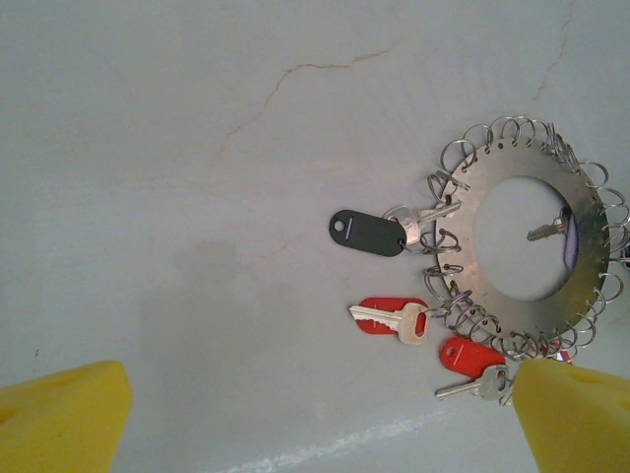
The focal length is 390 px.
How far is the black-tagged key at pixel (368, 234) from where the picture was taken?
235 mm.
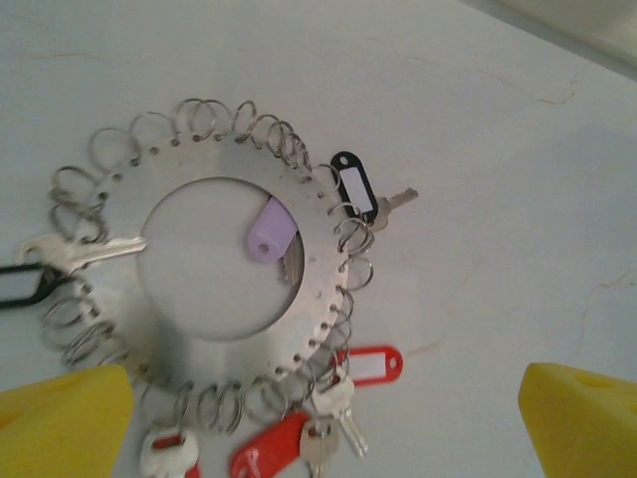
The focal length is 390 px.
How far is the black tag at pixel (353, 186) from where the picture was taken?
248 mm.
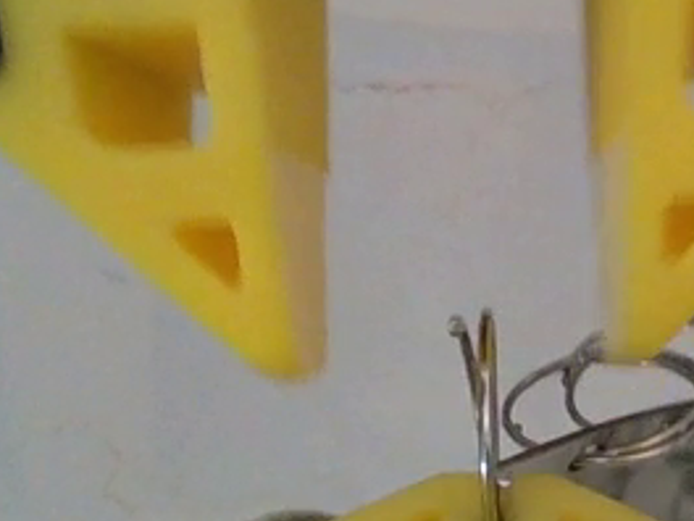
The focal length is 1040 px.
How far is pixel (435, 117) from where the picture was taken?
443 mm.
